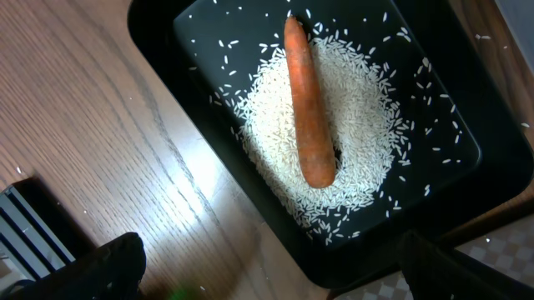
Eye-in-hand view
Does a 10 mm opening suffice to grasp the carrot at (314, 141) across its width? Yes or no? No.
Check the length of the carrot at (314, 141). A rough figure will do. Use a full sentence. Based on the photo, the length of the carrot at (314, 141) is estimated at 127 mm.
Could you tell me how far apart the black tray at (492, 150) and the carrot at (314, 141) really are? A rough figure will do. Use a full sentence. Measured in 3D, the distance from the black tray at (492, 150) to the carrot at (314, 141) is 144 mm.
